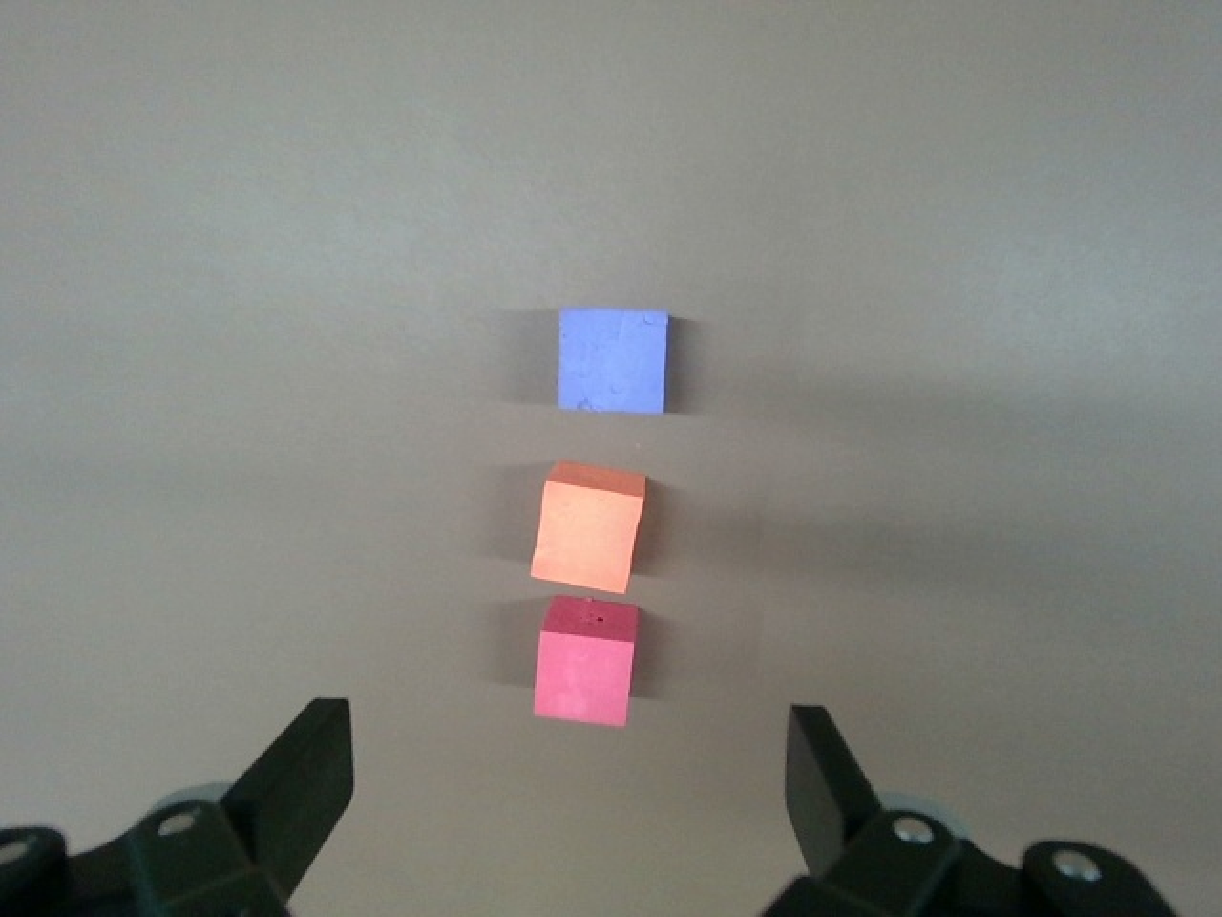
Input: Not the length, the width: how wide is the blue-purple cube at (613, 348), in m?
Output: It's about 0.061 m across.
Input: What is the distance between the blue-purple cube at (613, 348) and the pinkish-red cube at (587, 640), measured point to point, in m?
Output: Estimated: 0.182 m.
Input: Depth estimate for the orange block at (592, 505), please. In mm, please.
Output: 450 mm.
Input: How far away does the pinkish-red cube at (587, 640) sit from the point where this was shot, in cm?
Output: 46.5 cm.
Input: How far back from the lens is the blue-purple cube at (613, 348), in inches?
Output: Maybe 16.8 in.
